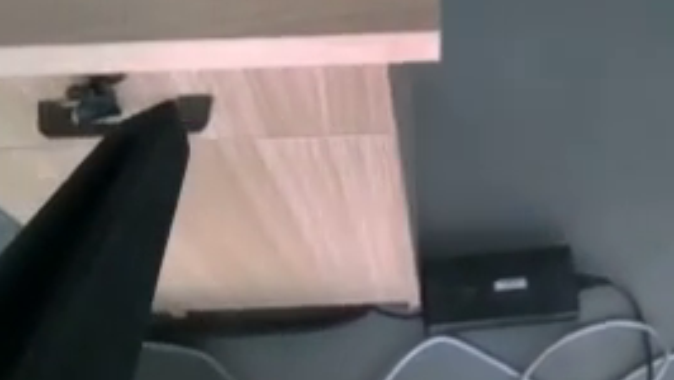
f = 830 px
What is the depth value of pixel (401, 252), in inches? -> 32.8 in.
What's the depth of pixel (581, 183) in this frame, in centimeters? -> 116.0 cm.
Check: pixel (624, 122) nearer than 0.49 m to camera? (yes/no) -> No.
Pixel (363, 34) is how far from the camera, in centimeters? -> 43.8 cm.
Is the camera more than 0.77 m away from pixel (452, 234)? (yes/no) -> Yes.
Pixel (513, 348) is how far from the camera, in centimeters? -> 108.6 cm.
